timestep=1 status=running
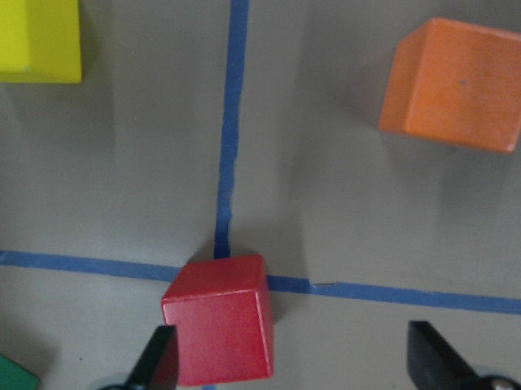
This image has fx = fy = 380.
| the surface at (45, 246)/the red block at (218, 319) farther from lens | surface at (45, 246) |
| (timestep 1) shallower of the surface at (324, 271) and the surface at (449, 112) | surface at (449, 112) |
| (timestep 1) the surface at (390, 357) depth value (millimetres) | 236 |
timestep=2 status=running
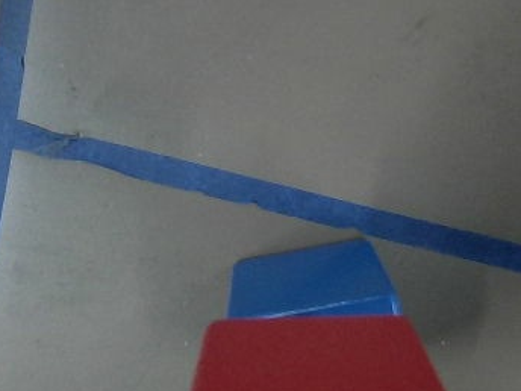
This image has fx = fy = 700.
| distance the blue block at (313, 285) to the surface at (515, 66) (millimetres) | 97 |
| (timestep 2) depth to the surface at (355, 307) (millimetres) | 196 |
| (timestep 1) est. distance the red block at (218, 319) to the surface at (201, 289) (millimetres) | 17 |
